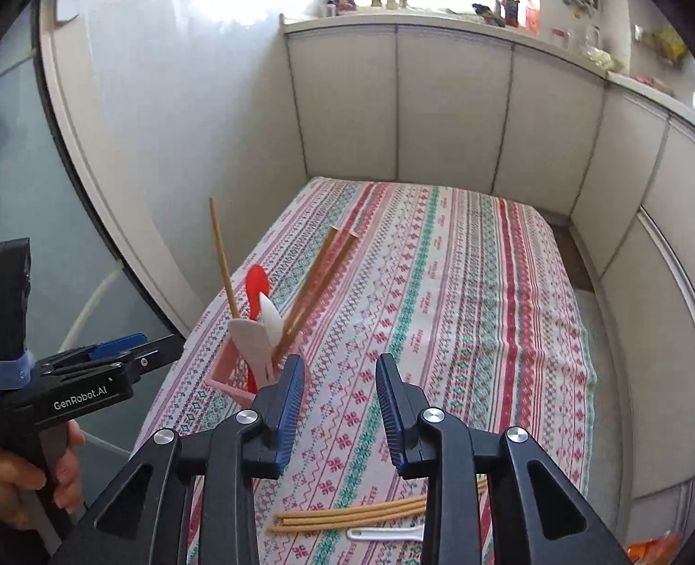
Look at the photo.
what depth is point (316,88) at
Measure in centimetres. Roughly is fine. 90 centimetres
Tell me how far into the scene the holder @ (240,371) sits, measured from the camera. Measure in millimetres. 280 millimetres
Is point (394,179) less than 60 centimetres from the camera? no
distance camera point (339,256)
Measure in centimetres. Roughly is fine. 21 centimetres
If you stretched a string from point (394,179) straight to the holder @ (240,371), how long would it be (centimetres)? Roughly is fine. 104 centimetres
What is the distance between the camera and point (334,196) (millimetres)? 620 millimetres
